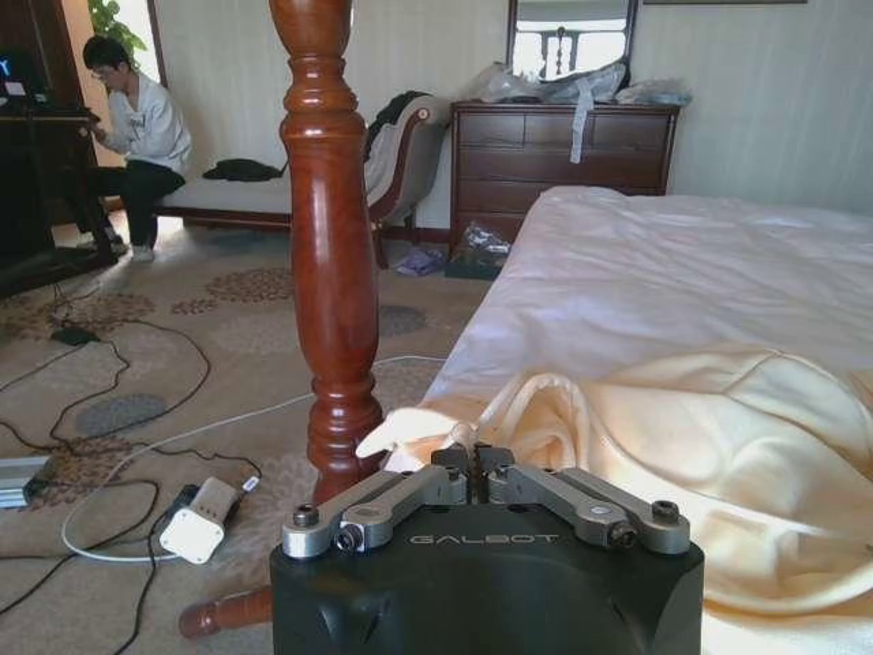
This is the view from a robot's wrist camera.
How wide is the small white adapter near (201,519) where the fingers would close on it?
9.5 cm
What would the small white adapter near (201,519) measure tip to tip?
17.4 cm
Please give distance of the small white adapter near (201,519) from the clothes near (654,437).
101.1 cm
